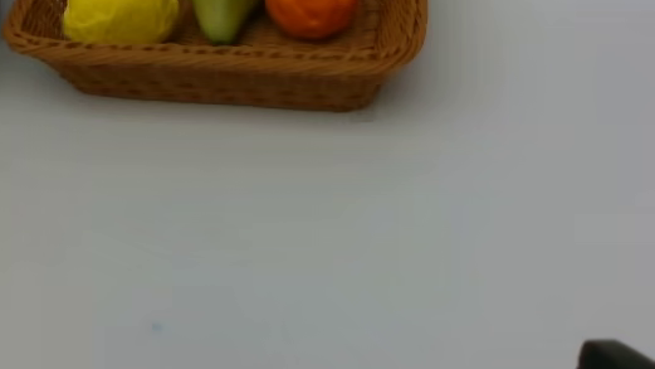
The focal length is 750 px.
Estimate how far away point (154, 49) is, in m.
0.520
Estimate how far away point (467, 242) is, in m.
0.470
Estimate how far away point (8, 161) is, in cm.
55.4
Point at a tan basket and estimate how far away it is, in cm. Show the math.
Location: (228, 72)
Endpoints: (12, 6), (428, 12)
Apparent span = √((428 - 12)² + (12 - 6)²) = 416 px
True span ≈ 30.0 cm
Depth = focal length · true span / apparent span = 750 · 30.0 / 416 = 54.1 cm
